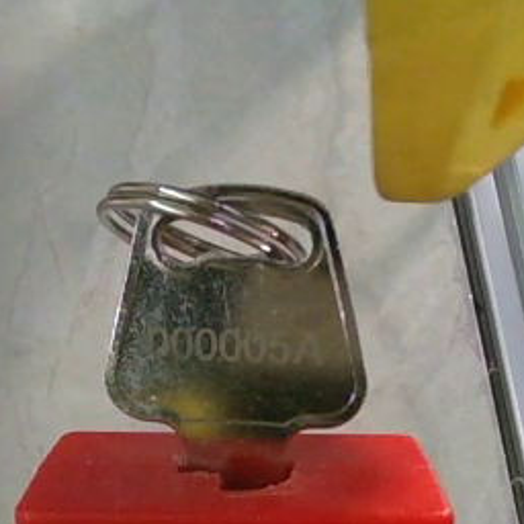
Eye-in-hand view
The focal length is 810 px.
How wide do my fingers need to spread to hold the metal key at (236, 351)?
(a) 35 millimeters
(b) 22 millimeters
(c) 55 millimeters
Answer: b
